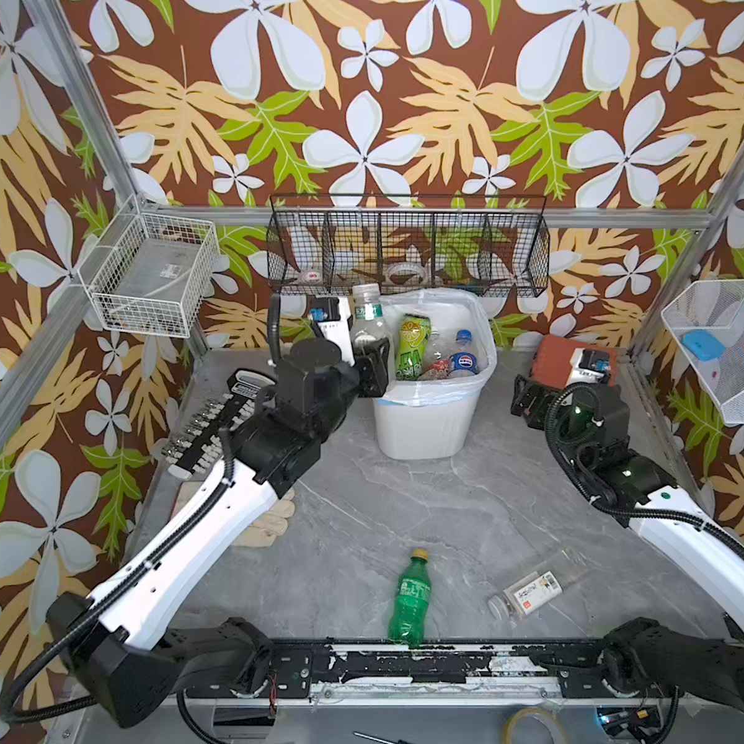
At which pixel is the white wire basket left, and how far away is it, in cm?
(149, 274), 86.3 cm
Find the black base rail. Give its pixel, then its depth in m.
(624, 667), 0.662 m
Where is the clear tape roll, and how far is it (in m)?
(400, 273), 0.998 m
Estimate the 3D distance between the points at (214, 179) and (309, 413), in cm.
66.3
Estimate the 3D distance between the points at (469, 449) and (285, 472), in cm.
62.1
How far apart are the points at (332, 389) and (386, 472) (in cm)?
52.6
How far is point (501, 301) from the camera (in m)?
1.141
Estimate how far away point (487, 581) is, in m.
0.856
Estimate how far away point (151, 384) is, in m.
1.028
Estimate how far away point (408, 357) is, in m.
0.917
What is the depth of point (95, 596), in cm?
40.3
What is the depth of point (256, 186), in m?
0.909
